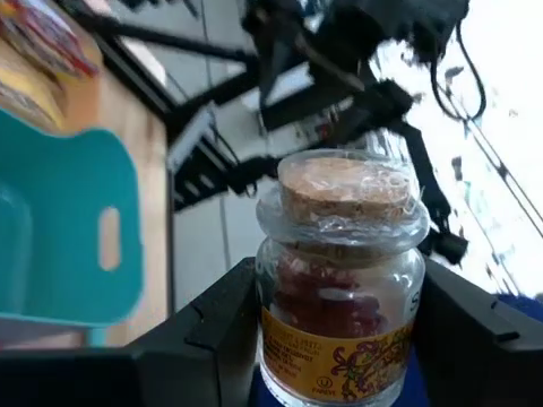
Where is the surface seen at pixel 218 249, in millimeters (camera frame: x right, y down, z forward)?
(-387, 341, 2756)

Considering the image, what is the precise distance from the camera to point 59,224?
36.2 centimetres

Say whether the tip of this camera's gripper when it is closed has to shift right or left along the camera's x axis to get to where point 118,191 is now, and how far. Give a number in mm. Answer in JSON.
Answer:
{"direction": "left", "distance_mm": 160}

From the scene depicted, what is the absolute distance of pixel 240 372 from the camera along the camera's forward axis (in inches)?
3.06

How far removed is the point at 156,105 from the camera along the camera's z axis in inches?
27.26

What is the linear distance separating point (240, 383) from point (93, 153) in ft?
1.08

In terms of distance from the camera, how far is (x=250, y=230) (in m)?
3.46

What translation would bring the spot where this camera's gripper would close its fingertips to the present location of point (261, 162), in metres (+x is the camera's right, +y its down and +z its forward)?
(-0.039, -0.119, 0.773)

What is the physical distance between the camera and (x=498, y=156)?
3.18m

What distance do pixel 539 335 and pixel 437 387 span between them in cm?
2.8

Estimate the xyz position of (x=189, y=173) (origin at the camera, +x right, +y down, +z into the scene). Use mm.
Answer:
(-181, -66, 828)

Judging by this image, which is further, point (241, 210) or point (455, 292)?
point (241, 210)

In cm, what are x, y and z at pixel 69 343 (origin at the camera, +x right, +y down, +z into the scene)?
(-19.1, 13.2, 35.6)

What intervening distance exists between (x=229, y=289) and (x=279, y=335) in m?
0.02

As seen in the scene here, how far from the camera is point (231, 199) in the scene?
3329mm

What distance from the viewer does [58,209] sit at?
14.46 inches

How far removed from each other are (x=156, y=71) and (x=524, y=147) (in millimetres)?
3306

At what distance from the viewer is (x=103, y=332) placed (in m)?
0.39

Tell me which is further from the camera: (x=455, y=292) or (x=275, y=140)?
(x=275, y=140)

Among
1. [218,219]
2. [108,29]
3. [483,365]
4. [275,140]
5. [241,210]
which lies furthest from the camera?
[275,140]

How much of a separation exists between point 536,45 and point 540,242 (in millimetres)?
1711

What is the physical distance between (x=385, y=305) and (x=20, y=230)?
379 mm

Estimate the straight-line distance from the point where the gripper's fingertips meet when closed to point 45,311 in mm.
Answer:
298

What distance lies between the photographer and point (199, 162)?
810 mm

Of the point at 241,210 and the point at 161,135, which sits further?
the point at 241,210

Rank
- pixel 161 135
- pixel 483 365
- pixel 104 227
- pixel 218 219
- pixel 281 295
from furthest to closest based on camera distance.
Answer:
pixel 218 219
pixel 161 135
pixel 104 227
pixel 281 295
pixel 483 365

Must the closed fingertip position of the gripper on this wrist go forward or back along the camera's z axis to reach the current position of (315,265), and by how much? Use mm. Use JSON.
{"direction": "back", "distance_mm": 28}
